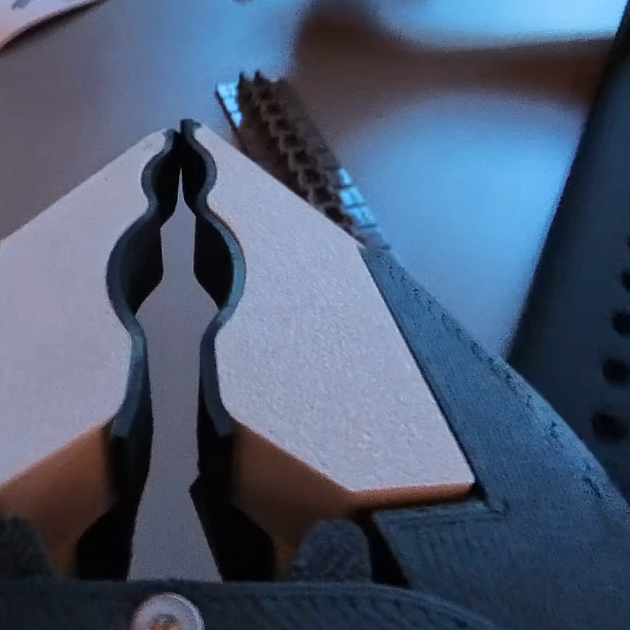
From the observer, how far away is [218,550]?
184mm

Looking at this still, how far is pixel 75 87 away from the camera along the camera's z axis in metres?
0.29

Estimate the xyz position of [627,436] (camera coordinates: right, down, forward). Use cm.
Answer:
(8.3, 3.0, 21.0)

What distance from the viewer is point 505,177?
306 mm

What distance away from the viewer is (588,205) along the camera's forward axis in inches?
10.78

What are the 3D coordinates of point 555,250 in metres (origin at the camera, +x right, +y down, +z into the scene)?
(0.087, -0.028, 0.264)

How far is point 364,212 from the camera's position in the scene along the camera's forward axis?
27.2 centimetres

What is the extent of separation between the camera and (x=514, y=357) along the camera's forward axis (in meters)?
0.23

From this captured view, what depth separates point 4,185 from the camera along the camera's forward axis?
242 mm

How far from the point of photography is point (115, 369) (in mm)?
77

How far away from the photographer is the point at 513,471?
0.08 meters
